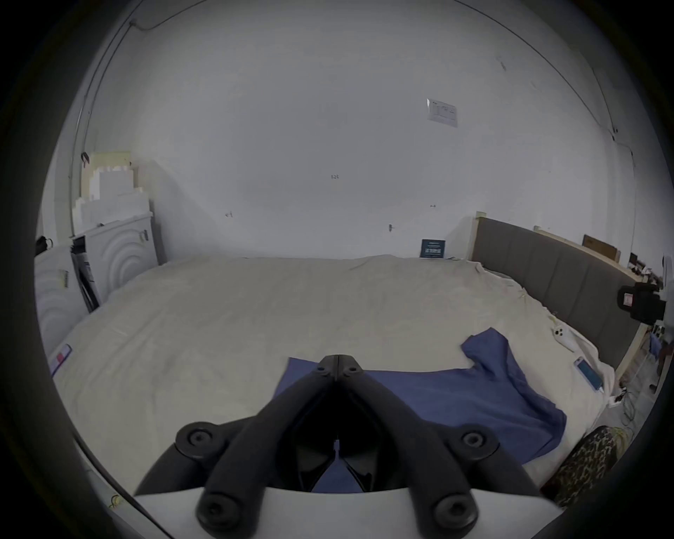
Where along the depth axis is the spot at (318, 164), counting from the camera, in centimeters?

Roughly 100.3 centimeters.

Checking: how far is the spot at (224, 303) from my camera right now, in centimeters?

I'd say 61.0 centimeters.

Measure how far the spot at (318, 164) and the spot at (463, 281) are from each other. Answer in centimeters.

Approximately 96.9 centimeters.

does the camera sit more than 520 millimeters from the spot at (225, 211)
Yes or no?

yes

